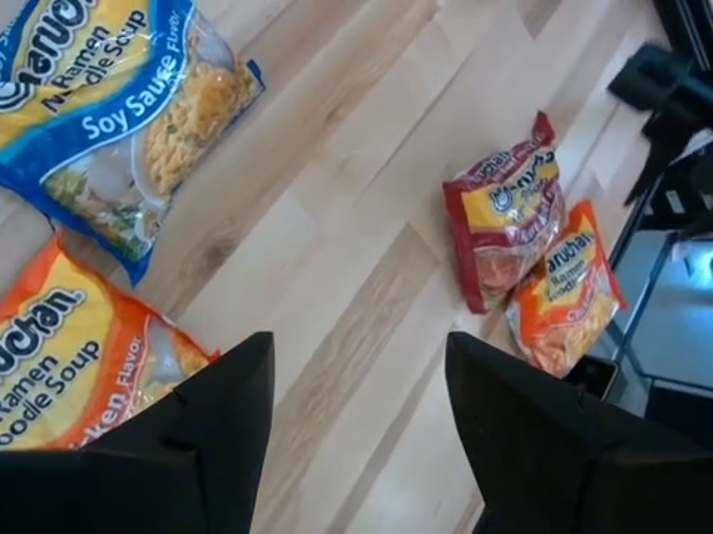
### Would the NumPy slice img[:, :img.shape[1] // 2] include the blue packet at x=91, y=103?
yes

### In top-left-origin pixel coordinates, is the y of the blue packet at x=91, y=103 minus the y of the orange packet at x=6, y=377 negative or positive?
negative

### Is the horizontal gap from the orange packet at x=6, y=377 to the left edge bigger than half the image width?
no

